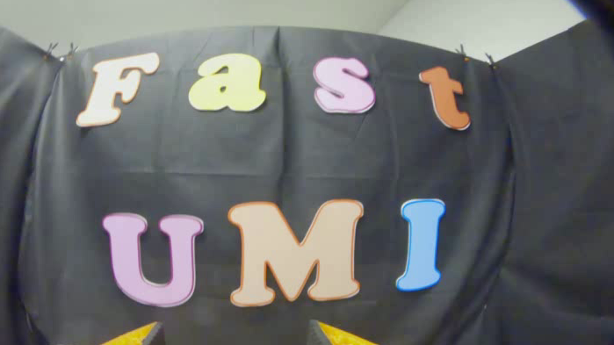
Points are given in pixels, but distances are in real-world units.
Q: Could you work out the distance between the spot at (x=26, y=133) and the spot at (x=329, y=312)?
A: Straight line: 1.202 meters.
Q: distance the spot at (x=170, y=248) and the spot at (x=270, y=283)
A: Straight line: 0.285 meters.
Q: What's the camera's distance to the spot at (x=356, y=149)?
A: The spot at (x=356, y=149) sits about 0.840 meters away.
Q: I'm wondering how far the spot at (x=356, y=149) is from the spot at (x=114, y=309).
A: Around 0.880 meters, point to point.
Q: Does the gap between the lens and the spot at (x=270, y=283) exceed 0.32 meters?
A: Yes
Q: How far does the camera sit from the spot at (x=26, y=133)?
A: Somewhere near 0.634 meters.
